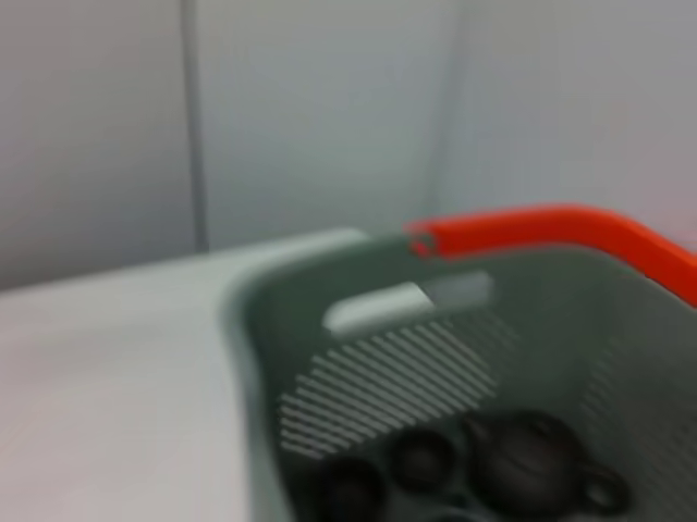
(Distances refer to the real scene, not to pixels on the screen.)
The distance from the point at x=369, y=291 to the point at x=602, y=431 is 20 cm.
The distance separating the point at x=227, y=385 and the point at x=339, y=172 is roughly 37 cm.
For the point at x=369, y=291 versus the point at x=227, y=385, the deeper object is the point at x=227, y=385.
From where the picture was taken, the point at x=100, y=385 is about 51 cm away.
